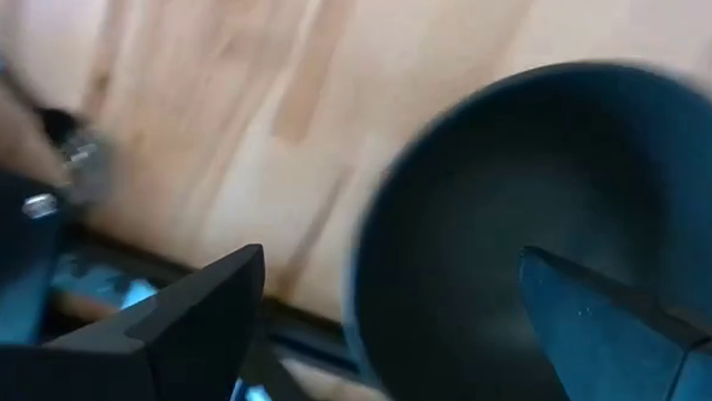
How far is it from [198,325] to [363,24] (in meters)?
0.152

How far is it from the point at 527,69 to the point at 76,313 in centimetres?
26.0

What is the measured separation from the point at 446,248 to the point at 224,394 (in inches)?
5.75

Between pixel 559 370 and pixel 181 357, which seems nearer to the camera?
pixel 181 357

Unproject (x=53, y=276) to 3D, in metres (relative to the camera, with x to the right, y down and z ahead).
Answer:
(-0.145, 0.036, 0.188)

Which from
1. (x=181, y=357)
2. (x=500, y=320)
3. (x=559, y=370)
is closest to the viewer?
(x=181, y=357)

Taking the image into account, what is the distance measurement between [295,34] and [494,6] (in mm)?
92

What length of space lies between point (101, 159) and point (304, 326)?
13.2cm

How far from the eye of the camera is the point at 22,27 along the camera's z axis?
174mm

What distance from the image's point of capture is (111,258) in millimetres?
190

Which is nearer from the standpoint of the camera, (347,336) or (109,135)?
(109,135)

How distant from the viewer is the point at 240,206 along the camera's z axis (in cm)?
20.2

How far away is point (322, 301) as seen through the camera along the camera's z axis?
0.720 ft

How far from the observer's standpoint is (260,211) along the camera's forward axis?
0.203 meters

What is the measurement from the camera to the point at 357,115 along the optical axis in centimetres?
19.0

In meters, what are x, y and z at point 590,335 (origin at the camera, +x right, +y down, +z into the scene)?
(0.048, 0.027, 0.078)

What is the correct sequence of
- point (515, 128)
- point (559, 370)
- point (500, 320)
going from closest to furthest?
1. point (559, 370)
2. point (515, 128)
3. point (500, 320)

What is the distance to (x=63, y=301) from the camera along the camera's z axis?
0.203 meters

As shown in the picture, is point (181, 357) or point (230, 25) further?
point (230, 25)

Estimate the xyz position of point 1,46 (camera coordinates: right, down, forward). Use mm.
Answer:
(-159, -69, 177)

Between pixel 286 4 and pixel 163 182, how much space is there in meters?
0.105

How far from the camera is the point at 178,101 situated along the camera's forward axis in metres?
0.186

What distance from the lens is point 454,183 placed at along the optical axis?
0.195 meters
